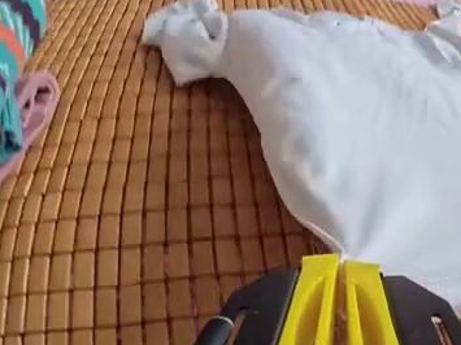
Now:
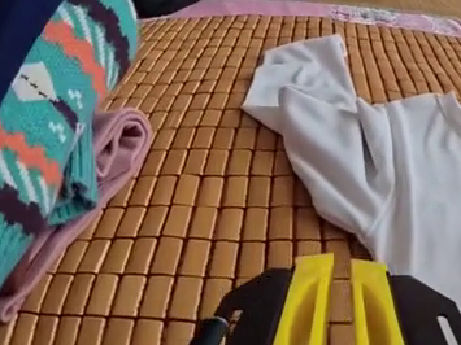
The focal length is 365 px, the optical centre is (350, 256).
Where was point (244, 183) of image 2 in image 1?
[131, 121]
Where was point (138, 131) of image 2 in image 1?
[48, 90]
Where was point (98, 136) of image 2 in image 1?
[19, 96]
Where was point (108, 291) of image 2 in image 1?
[35, 207]
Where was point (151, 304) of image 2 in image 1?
[66, 210]
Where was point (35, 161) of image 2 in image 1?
out of view
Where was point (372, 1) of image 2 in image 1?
out of view
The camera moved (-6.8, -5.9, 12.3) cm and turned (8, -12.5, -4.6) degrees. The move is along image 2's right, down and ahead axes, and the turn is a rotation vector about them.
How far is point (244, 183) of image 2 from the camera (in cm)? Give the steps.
Match in image 1: (131, 121)
Lens distortion: too large to triangulate
Depth by eye ≈ 35.2 cm
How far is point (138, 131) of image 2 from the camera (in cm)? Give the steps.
Match in image 1: (48, 90)
Lens distortion: too large to triangulate
Depth by eye ≈ 33.6 cm
